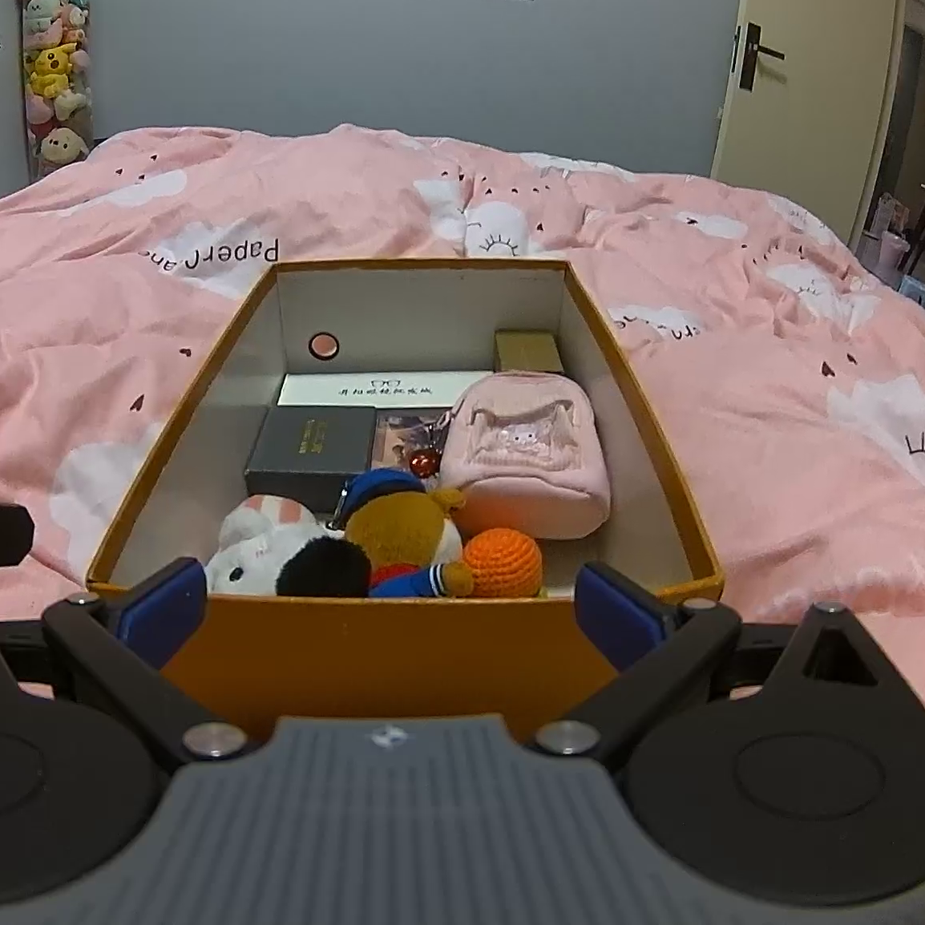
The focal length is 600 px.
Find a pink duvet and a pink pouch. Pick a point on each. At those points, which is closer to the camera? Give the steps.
Pink duvet: at (22, 344), depth ≈ 42.3 cm
Pink pouch: at (525, 456), depth ≈ 32.4 cm
Depths: 32.4 < 42.3
Answer: pink pouch
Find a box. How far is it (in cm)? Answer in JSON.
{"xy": [263, 659], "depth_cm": 20.3}
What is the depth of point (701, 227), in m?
0.883
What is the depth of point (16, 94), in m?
1.659
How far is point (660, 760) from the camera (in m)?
0.049
